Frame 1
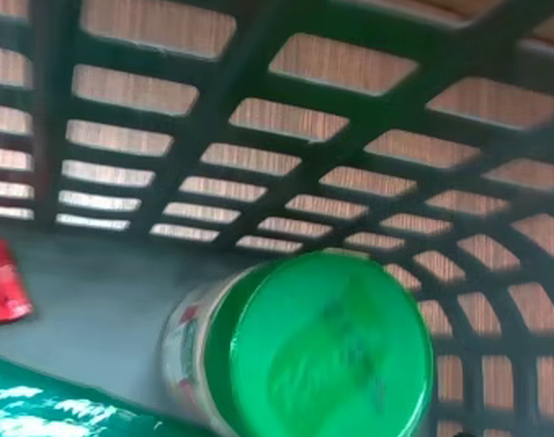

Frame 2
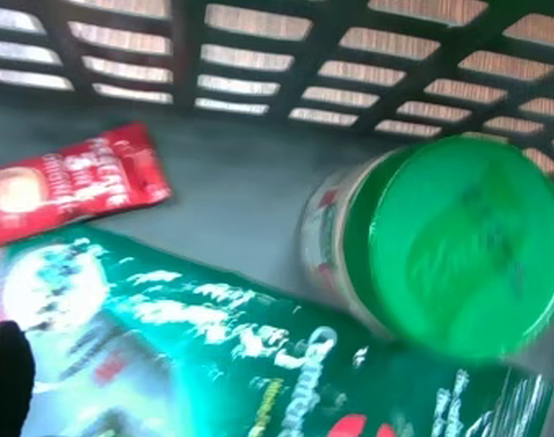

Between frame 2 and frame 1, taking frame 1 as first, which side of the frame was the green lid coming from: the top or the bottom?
the bottom
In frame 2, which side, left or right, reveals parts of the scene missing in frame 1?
left
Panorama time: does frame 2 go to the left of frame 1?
yes
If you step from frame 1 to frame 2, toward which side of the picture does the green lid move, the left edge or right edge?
right edge
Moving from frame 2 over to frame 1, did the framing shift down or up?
up
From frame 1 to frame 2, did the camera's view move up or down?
down
